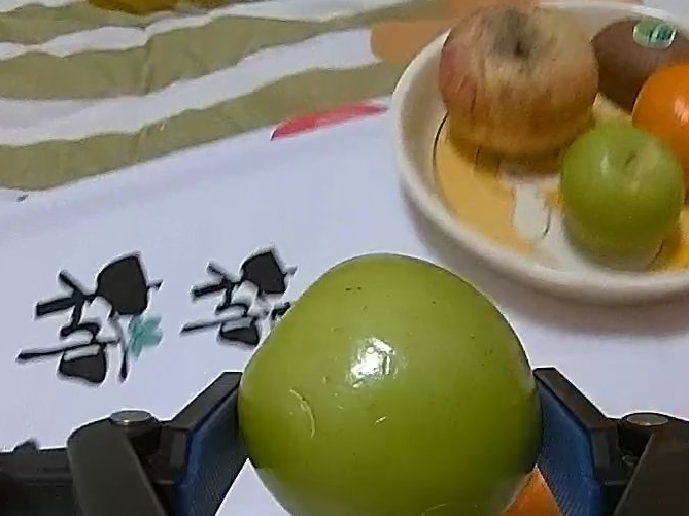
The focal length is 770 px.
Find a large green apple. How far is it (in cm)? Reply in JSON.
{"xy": [390, 409], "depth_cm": 11.5}
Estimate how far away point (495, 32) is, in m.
0.32
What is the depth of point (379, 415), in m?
0.12
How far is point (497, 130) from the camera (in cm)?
32.6
